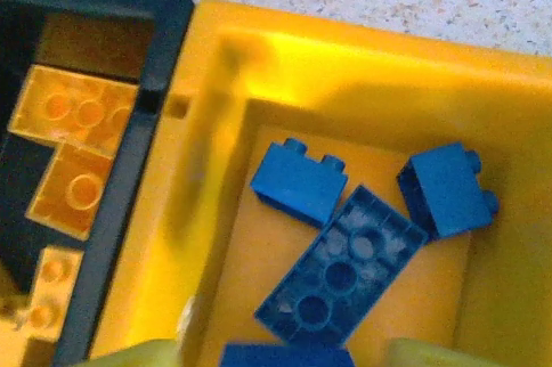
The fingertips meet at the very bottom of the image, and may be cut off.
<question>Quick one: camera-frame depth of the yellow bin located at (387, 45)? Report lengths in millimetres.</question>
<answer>122 millimeters</answer>
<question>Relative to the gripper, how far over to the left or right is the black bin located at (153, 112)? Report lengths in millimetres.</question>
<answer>left: 36 millimeters</answer>
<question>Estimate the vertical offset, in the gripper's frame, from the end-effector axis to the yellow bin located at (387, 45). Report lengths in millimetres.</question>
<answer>up: 55 millimeters</answer>
